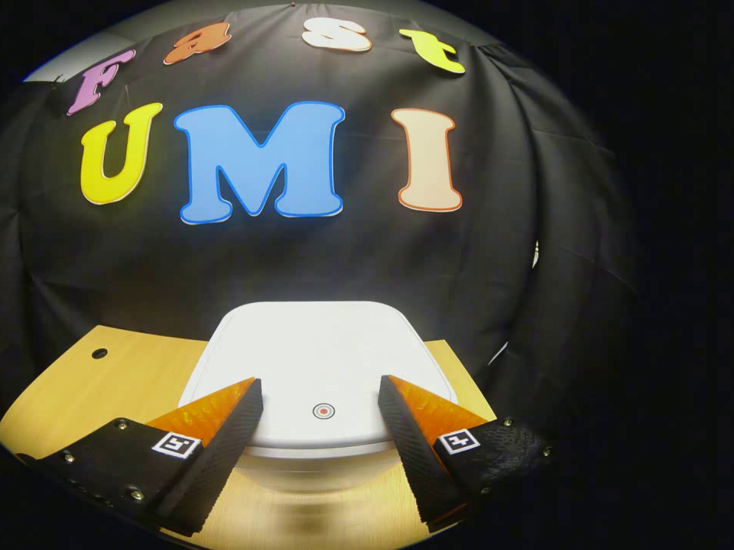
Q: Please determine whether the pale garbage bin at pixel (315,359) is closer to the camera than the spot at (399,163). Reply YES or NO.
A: YES
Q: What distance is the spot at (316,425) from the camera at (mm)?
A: The spot at (316,425) is at a depth of 122 millimetres.
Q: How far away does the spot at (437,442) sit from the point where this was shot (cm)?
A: Measured from the camera, the spot at (437,442) is 7.1 centimetres away.
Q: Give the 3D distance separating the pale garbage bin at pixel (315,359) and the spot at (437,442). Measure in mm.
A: Straight-line distance, the pale garbage bin at pixel (315,359) to the spot at (437,442): 141 millimetres.
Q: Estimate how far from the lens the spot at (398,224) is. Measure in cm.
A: The distance from the camera to the spot at (398,224) is 52.8 centimetres.
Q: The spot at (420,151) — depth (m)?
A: From the lens, the spot at (420,151) is about 0.475 metres away.
